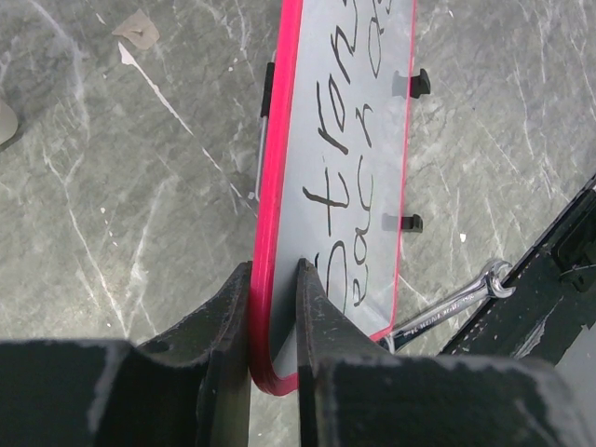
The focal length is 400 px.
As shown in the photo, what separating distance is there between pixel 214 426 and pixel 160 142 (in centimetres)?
32.4

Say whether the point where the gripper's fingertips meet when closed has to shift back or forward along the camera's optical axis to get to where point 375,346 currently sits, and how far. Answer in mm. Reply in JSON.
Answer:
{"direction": "back", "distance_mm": 74}

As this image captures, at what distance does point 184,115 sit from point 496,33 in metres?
0.397

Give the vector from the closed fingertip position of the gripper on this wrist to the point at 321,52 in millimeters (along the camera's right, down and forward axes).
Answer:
(16, -85, 7)

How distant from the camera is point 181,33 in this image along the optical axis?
0.367 metres

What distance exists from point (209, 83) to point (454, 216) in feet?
0.970

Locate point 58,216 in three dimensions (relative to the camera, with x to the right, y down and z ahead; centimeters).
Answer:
(-19.4, -0.6, 32.2)

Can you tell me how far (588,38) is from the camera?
1.806 feet

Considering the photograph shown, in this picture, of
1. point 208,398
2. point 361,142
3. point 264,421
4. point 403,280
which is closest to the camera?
point 208,398

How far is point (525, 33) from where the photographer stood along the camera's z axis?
0.512 m

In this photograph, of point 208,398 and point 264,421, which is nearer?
point 208,398

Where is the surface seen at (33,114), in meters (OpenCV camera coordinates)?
(-0.214, -0.089, 0.322)

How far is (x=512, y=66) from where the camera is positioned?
1.638 ft

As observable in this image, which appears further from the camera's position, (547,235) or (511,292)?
(547,235)

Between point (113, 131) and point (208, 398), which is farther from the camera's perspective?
point (113, 131)

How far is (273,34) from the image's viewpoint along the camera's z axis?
39.8cm

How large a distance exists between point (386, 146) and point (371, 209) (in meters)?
0.059

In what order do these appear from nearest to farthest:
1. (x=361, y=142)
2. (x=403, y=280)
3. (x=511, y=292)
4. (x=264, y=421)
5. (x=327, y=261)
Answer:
(x=327, y=261)
(x=361, y=142)
(x=264, y=421)
(x=403, y=280)
(x=511, y=292)

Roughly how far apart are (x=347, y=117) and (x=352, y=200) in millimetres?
41

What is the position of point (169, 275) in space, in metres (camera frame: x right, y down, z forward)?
(-0.111, 0.045, 0.346)

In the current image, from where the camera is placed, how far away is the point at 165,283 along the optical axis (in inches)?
13.58

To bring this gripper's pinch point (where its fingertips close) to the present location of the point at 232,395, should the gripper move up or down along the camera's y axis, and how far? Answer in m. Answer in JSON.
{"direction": "down", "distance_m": 0.017}

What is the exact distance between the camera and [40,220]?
1.042 ft

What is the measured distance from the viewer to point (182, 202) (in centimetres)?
35.5

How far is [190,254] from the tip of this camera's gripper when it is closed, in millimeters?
222

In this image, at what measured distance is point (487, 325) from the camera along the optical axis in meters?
0.451
